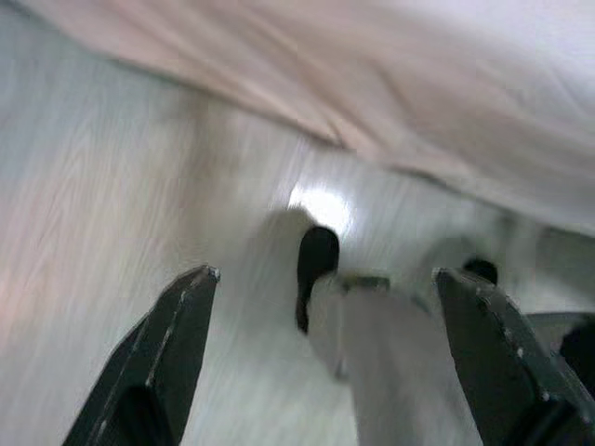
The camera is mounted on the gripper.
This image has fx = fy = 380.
**Question:** how far the surface at (447, 232) from the surface at (287, 131)
a. 17.7 centimeters
b. 32.3 centimeters
c. 9.7 centimeters
**Answer:** b. 32.3 centimeters

**Question:** Is the floor seen at (84, 232) farther from the camera than the surface at (338, 130)?
a. Yes
b. No
**Answer:** a. Yes

**Question:** Please determine how far apart the floor seen at (84, 232) and the surface at (296, 298) are.
a. 37.3 centimeters
b. 23.6 centimeters
**Answer:** a. 37.3 centimeters

**Question:** Could you estimate how far the surface at (73, 248) is from the camera?
a. 63.1 centimeters
b. 127.1 centimeters
**Answer:** a. 63.1 centimeters

